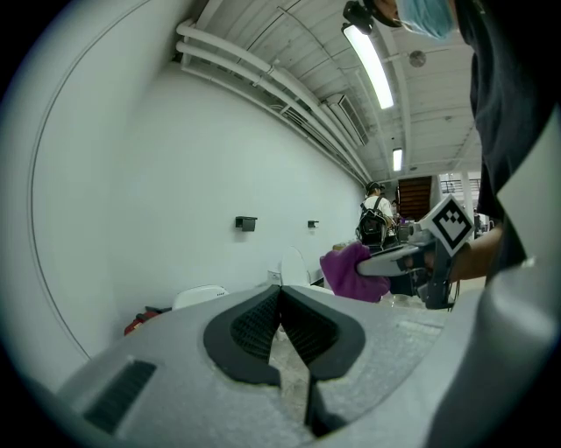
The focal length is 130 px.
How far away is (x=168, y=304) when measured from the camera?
71.2 cm

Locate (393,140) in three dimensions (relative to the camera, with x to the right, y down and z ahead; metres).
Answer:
(2.508, -1.840, 2.140)

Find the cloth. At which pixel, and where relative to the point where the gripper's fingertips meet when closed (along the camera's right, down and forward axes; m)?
(351, 271), offset (0.106, 0.027, 0.083)

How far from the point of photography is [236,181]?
3.970 ft

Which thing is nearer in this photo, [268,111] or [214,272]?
[214,272]

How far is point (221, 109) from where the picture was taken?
3.453 feet

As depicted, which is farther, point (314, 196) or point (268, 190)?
point (314, 196)

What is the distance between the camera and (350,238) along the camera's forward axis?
11.204ft

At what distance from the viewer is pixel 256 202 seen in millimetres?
1367

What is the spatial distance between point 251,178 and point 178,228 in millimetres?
836

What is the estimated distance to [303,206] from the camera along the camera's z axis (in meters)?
1.937

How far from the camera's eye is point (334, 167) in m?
2.806

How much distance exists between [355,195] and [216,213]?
4130 mm

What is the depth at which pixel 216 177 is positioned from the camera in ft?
3.514

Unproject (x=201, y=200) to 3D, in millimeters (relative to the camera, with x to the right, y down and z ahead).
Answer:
(-658, -178, 988)

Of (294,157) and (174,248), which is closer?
(174,248)

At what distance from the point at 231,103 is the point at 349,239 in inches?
147.17

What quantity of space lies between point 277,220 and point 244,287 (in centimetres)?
82.5
